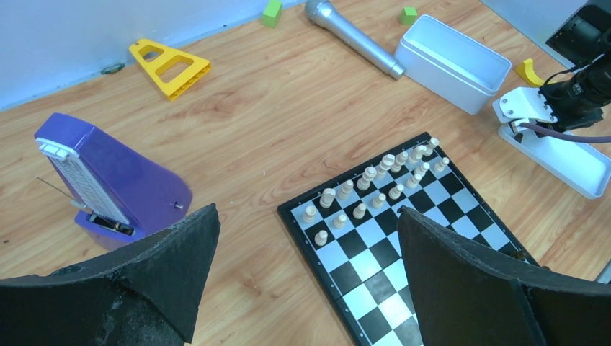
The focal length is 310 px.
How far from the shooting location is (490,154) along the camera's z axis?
20.98 inches

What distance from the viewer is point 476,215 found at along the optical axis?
0.457 meters

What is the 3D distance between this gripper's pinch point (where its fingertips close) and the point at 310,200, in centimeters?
28.7

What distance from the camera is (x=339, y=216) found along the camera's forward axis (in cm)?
40.3

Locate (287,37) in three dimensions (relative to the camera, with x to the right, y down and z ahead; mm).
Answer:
(-46, -266, 598)

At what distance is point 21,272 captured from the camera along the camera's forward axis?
0.366 metres

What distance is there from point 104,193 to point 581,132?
0.769 metres

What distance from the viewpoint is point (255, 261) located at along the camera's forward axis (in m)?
0.406

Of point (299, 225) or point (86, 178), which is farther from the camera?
point (299, 225)

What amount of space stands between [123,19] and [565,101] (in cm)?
67.8

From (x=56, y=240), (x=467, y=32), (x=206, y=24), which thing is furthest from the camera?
(x=467, y=32)

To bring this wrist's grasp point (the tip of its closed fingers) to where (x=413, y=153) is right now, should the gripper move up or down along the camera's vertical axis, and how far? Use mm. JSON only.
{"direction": "up", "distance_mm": 51}

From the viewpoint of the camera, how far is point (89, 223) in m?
0.337

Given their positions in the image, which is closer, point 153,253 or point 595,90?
point 153,253

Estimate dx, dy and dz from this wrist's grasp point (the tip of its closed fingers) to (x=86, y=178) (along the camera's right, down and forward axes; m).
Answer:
(-0.193, -0.015, 0.118)

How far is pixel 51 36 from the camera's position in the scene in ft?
1.447

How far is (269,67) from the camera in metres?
0.558

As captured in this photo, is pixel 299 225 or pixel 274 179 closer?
pixel 299 225

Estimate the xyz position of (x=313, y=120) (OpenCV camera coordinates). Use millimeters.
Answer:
(4, -93, 518)

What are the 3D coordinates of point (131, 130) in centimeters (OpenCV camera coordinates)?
(-27.1, -6.9, 46.8)

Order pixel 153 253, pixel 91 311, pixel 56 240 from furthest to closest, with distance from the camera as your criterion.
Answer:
1. pixel 56 240
2. pixel 153 253
3. pixel 91 311

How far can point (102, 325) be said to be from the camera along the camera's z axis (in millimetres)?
65

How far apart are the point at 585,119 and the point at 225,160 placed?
539 millimetres

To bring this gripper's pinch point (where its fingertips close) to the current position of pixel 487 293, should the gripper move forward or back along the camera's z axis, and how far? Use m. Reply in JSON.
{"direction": "back", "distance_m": 0.074}

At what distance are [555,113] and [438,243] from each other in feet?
1.619

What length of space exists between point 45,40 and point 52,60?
0.032m

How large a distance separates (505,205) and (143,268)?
1.773 ft
